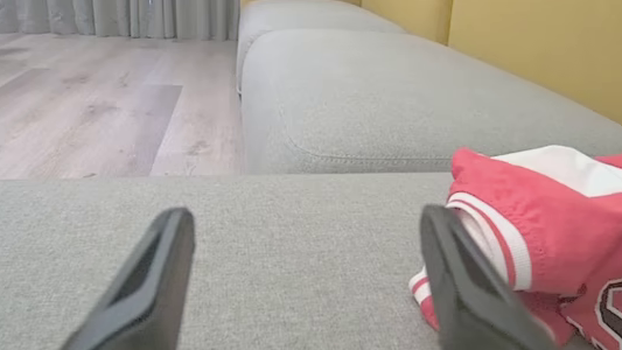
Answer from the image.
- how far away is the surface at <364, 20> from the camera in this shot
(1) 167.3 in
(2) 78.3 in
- (2) 78.3 in
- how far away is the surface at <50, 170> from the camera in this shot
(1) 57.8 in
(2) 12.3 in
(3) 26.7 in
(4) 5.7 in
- (1) 57.8 in
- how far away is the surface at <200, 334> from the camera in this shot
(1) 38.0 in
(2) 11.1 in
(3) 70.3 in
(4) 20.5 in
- (2) 11.1 in
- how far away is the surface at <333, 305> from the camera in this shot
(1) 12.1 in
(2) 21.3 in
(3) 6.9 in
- (1) 12.1 in
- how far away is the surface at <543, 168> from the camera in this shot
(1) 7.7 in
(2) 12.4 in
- (2) 12.4 in
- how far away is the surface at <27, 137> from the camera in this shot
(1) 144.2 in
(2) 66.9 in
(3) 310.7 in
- (2) 66.9 in
